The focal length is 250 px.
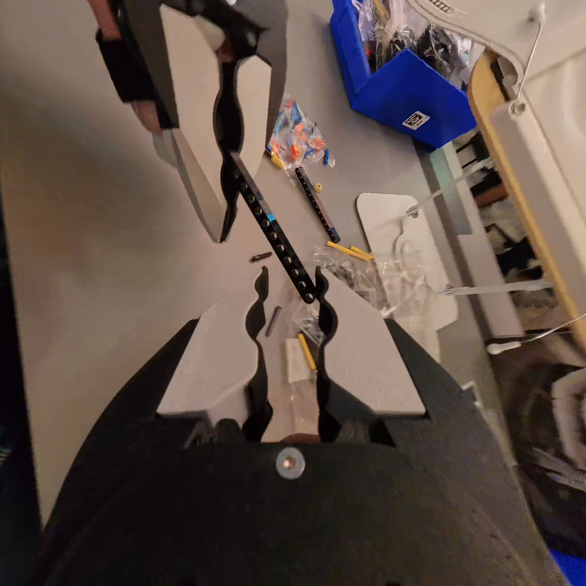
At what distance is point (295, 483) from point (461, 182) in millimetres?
713

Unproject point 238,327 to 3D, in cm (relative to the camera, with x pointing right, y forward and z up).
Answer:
(-2.0, 8.9, -1.3)

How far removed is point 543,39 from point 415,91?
0.202 metres

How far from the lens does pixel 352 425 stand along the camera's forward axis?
5.9 cm

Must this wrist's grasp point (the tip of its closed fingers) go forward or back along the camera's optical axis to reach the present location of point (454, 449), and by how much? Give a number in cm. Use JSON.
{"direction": "back", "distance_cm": 9.7}

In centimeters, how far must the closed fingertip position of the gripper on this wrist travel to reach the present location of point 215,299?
10.2

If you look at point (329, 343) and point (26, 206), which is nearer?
point (329, 343)

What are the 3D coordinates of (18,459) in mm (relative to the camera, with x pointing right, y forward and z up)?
(-199, 178, -120)

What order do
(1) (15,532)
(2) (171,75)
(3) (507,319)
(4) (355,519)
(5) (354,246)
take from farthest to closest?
(3) (507,319)
(5) (354,246)
(1) (15,532)
(2) (171,75)
(4) (355,519)

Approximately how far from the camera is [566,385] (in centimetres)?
35.4

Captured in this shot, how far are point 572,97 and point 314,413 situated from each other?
1.187ft

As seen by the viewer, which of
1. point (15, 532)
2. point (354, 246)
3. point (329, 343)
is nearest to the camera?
point (329, 343)

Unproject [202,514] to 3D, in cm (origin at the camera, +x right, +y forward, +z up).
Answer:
(-1.6, 4.3, -3.8)

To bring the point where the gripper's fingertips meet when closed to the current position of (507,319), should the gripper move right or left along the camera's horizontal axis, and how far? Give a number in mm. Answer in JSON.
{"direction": "right", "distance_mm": 444}

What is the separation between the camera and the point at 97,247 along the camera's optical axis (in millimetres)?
187

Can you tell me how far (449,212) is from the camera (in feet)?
1.635

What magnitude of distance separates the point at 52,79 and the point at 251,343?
285 millimetres

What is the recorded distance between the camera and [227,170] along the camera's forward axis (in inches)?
5.61

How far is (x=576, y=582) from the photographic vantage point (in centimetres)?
28.7

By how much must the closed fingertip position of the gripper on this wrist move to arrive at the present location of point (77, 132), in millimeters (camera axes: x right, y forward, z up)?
(-174, 46, 115)

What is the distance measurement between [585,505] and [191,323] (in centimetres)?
56.4

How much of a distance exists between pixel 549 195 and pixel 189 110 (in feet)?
0.942

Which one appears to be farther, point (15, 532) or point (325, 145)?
point (325, 145)

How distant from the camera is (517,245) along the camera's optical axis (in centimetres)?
188.8

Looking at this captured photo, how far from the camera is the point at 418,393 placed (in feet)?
0.220

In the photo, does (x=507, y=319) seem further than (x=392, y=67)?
Yes

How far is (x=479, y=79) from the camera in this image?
234 mm
